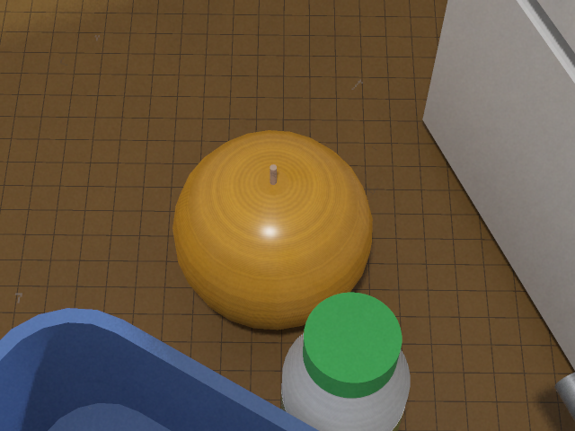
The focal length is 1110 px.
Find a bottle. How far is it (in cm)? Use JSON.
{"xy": [348, 367], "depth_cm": 33.2}
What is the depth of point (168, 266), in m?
0.47
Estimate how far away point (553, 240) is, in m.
0.42
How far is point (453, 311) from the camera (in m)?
0.46
